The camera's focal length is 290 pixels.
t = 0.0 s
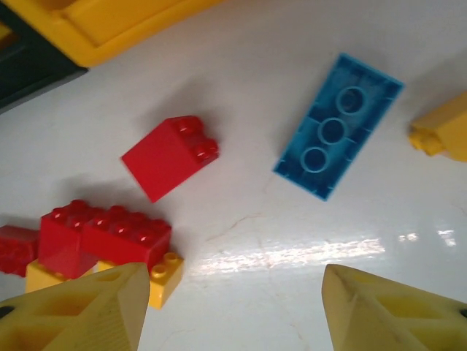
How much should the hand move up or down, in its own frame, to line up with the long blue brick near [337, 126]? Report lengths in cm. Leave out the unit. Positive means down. -3.1
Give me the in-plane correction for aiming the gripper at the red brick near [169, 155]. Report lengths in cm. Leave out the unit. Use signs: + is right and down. [-3.5, -1.4]
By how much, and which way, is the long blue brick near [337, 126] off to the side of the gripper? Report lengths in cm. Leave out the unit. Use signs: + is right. 4.9
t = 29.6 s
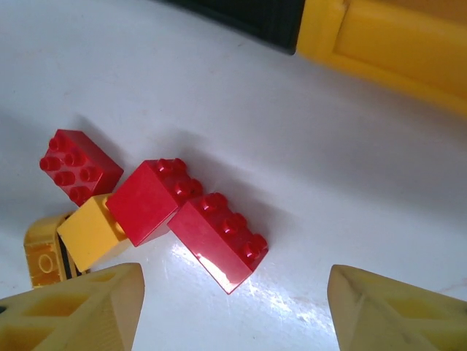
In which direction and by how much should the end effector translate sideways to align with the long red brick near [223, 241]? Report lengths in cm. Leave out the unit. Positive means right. -0.6
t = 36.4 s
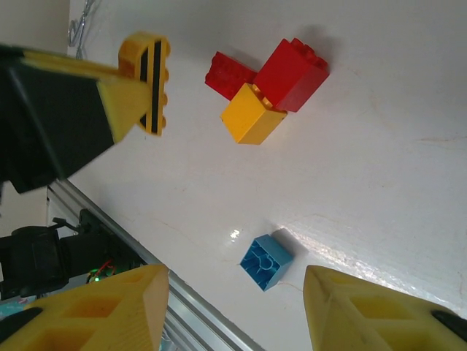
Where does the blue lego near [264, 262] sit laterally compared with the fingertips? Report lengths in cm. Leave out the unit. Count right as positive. 2.6
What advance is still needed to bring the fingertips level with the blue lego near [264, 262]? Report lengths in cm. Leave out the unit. 11.9
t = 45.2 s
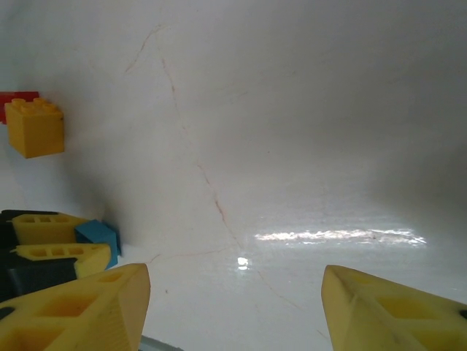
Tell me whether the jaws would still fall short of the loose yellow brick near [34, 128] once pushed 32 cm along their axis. no
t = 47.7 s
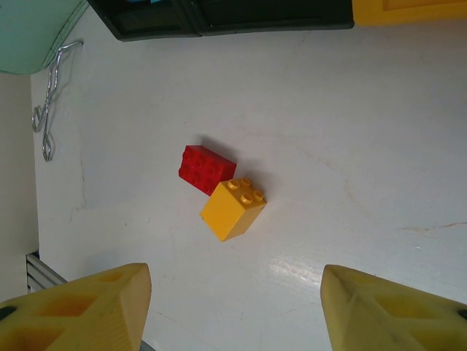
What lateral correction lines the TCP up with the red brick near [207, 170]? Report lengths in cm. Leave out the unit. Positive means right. -2.4
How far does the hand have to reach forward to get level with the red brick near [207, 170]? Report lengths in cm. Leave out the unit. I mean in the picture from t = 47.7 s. 15.5
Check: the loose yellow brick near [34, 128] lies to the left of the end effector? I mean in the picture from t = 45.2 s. yes
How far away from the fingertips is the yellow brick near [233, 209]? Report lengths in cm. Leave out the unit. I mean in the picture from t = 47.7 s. 12.7
